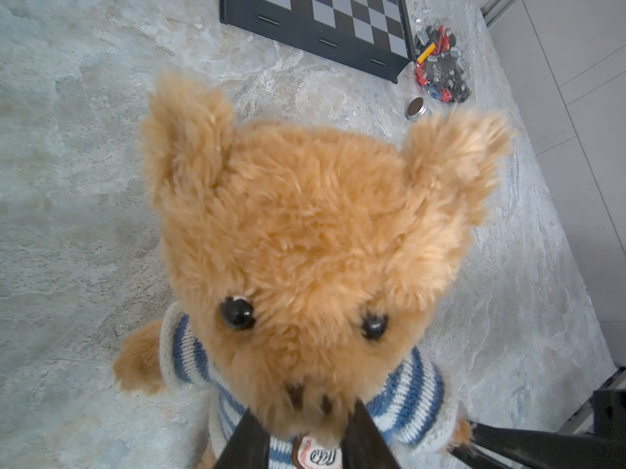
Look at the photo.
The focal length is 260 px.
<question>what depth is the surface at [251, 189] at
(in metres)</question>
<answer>0.080 m.</answer>
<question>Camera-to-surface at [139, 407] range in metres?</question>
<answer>0.175 m.</answer>
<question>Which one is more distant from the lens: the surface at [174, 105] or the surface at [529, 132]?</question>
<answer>The surface at [529, 132].</answer>
